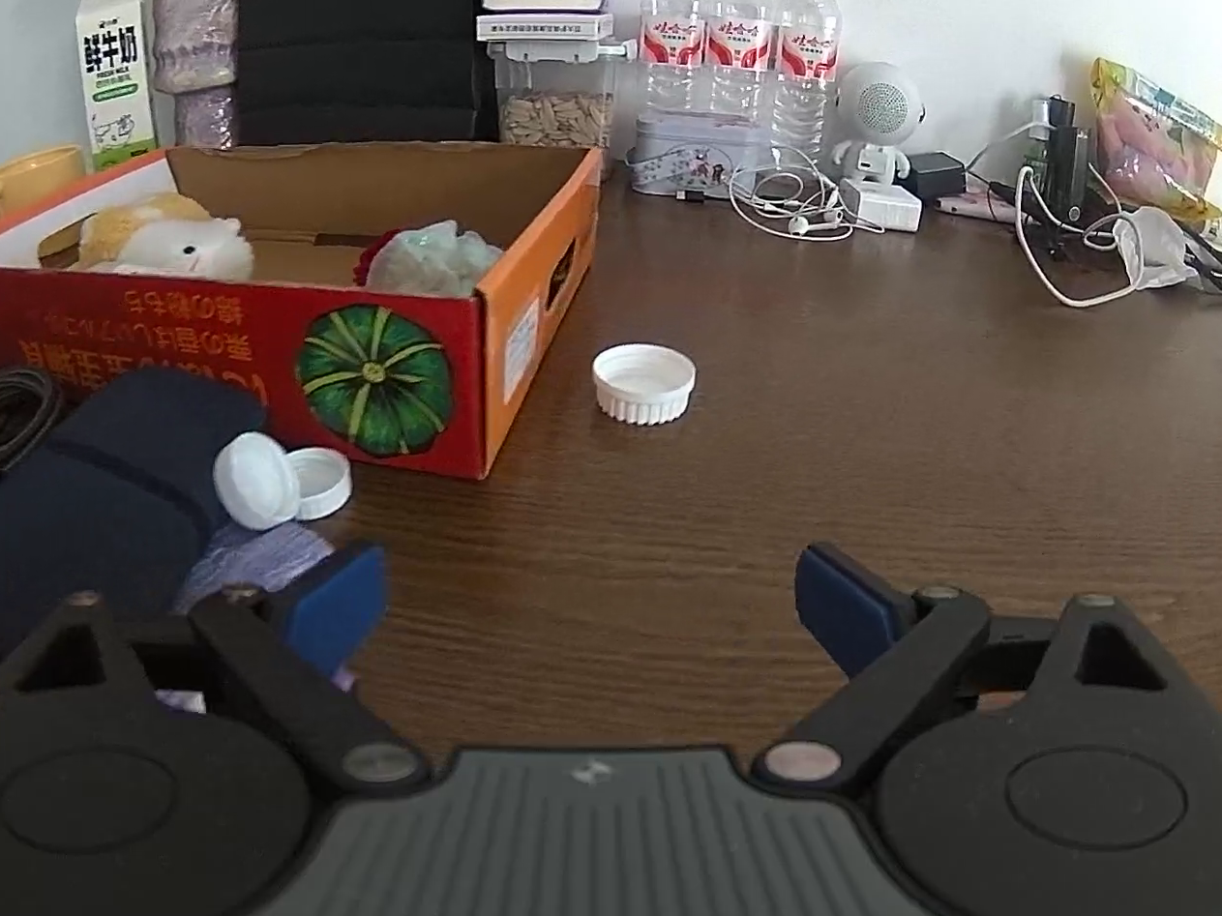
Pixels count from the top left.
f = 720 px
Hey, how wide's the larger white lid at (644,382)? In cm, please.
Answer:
I'd estimate 4.1 centimetres.
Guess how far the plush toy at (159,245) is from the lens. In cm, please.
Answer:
Close to 33.2 centimetres.
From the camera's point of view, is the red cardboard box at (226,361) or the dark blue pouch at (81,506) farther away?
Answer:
Farther: the red cardboard box
